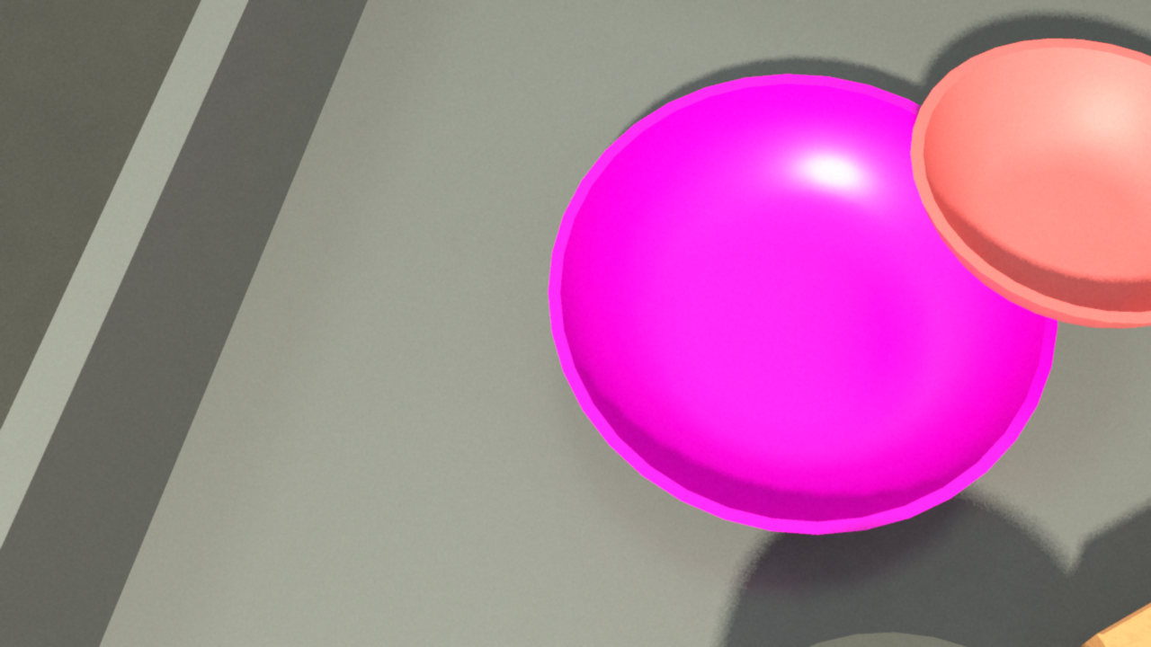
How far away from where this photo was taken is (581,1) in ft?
1.479

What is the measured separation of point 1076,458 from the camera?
0.391 meters

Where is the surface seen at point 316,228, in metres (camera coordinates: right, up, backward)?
(-0.071, 0.026, -0.422)

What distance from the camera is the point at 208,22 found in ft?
1.194

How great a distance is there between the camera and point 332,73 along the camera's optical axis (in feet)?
1.438

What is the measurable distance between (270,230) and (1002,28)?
21.6 cm

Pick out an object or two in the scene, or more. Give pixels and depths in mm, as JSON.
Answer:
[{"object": "bowl", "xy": [786, 312], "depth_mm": 405}]

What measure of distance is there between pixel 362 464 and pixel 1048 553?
17.3 cm

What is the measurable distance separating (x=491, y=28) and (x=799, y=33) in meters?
0.089

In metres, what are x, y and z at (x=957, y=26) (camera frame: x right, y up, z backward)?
(0.110, 0.086, -0.444)

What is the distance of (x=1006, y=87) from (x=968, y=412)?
82 mm

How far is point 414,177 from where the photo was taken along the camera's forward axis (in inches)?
16.85

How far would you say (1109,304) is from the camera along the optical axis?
36.4 cm

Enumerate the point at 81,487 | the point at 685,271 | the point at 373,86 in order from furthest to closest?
the point at 373,86
the point at 685,271
the point at 81,487

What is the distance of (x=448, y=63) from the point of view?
1.454ft

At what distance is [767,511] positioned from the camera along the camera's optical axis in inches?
14.39

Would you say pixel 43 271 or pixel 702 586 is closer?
pixel 702 586

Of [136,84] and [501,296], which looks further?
[136,84]
